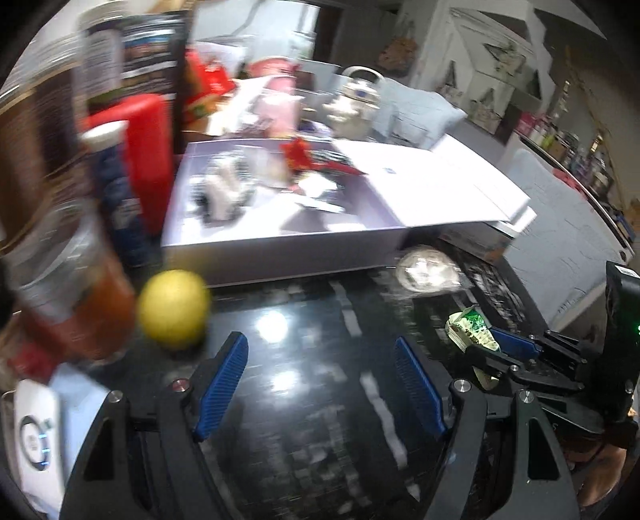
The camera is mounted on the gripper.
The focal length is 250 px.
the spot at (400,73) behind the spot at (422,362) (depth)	57.7 inches
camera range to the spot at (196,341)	6.4 inches
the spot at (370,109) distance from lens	17.8 inches
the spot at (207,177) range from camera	8.7 inches
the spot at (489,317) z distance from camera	10.2 inches
